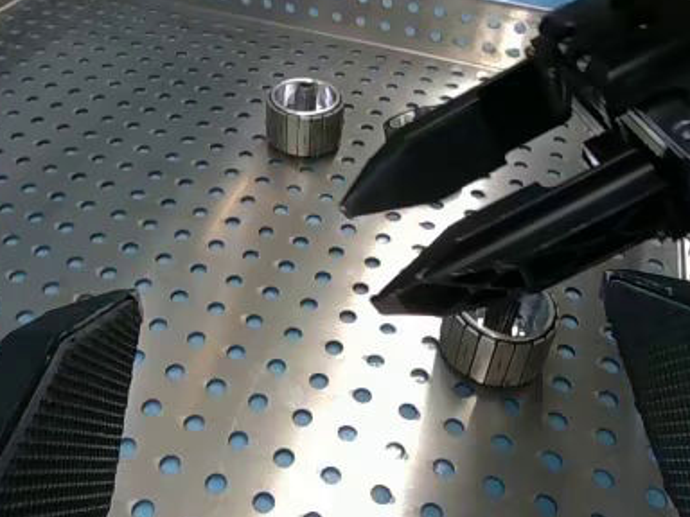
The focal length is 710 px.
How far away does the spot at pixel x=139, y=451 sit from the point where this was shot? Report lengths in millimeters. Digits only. 210
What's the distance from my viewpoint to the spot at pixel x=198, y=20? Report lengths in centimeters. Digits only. 41.1
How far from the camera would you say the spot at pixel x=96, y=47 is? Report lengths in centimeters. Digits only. 37.9
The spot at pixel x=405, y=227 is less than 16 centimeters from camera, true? Nope.
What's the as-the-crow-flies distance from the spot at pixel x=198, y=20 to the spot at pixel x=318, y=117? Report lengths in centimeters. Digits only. 15.7
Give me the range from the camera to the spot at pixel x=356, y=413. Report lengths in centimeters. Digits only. 22.7
